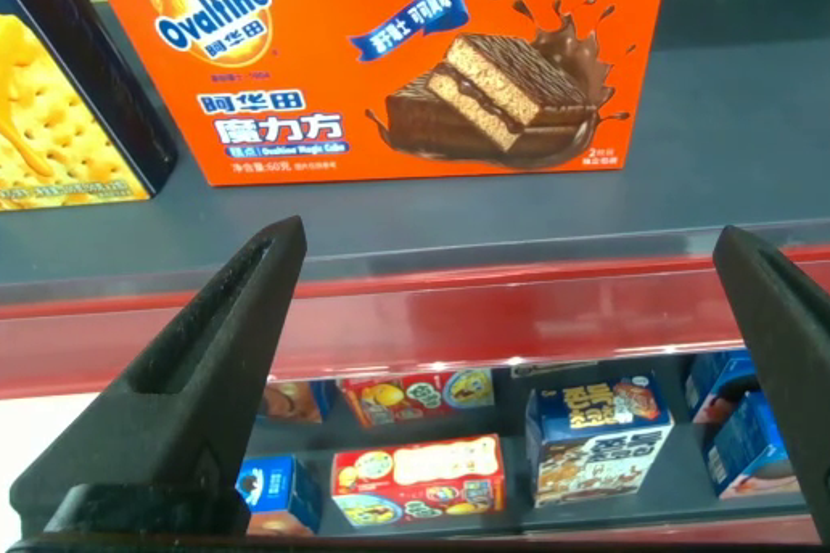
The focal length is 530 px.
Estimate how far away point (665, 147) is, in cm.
21.2
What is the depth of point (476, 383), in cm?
50.3
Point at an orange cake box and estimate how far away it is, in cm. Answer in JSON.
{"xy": [427, 479], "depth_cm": 42.2}
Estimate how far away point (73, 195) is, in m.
0.21
